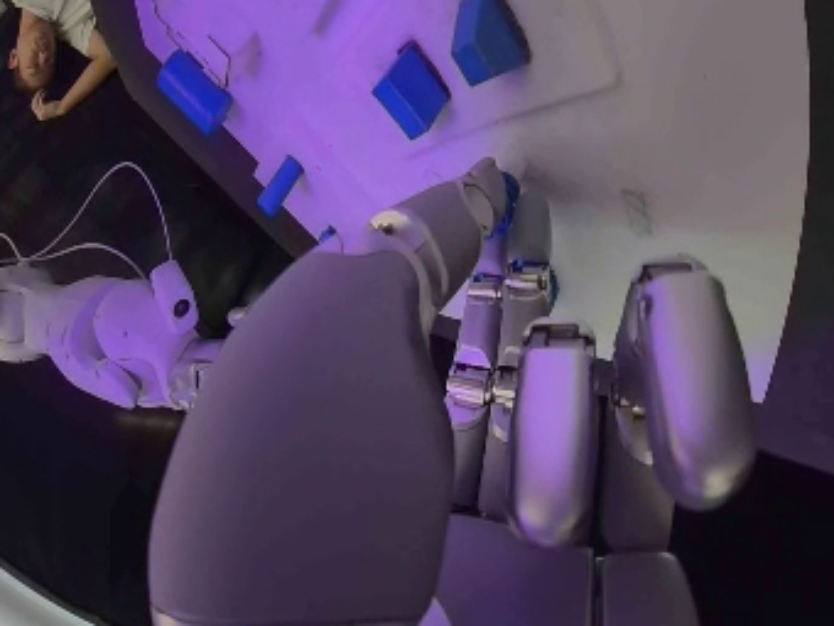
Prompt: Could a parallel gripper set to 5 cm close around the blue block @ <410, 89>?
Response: Yes

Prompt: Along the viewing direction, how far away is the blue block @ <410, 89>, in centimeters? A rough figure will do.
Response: ~10 cm

